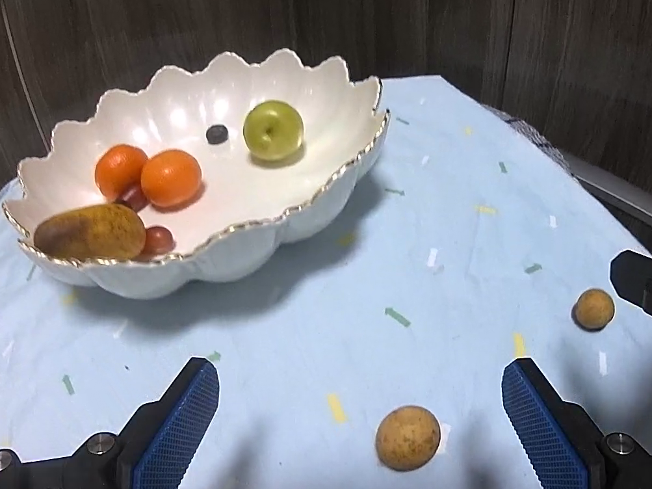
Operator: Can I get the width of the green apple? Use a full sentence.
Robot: The green apple measures 4.6 centimeters across.
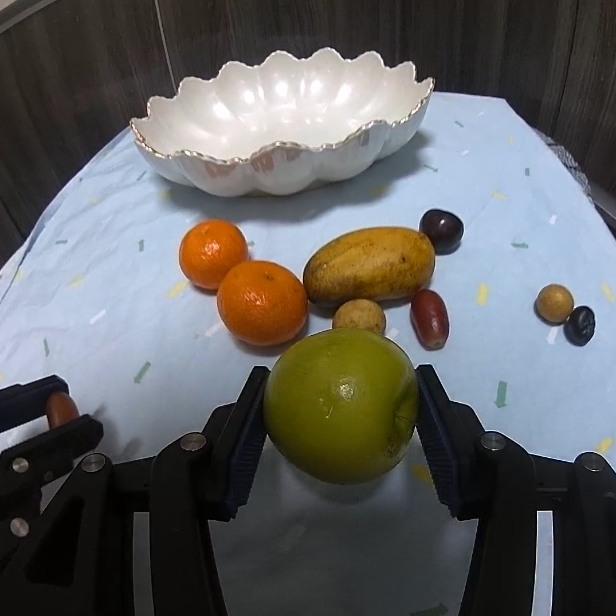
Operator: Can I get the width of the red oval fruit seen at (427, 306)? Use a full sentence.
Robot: The red oval fruit seen at (427, 306) measures 1.9 centimeters across.
